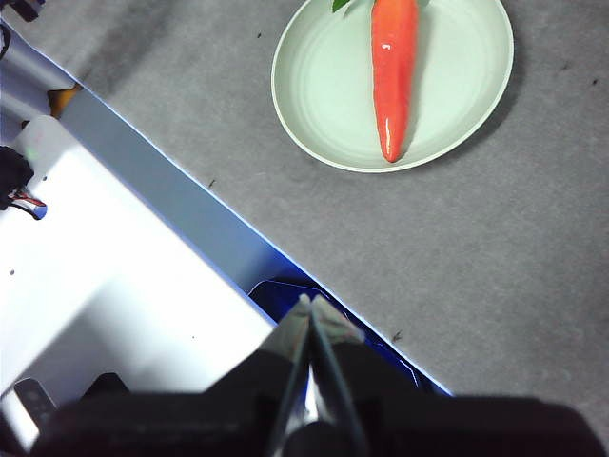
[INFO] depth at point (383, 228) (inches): 13.8
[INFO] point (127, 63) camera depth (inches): 18.5
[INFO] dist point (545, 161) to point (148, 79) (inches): 15.3
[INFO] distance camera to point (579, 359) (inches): 11.4
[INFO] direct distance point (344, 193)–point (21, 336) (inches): 13.6
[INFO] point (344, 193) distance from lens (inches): 14.4
